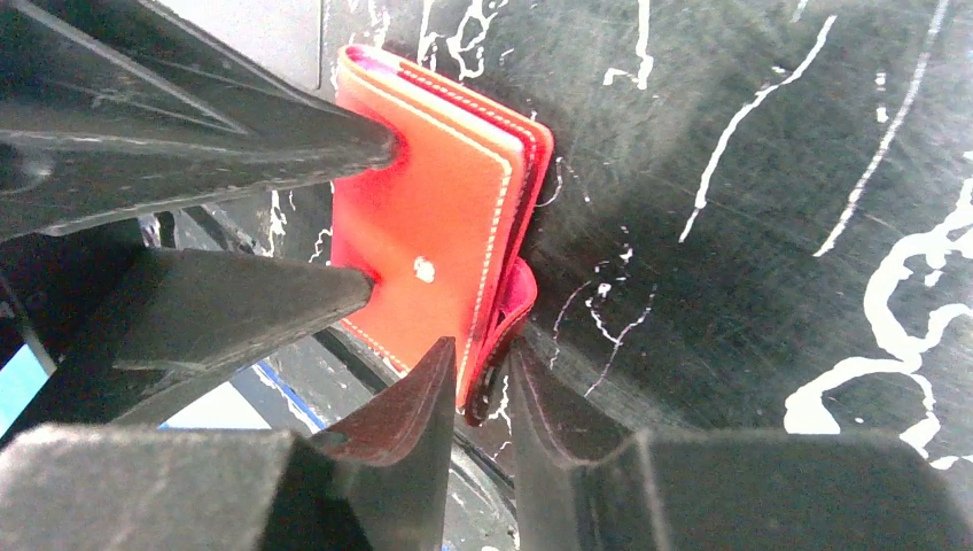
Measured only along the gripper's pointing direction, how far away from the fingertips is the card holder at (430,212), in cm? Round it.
3 centimetres
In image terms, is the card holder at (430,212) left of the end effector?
yep
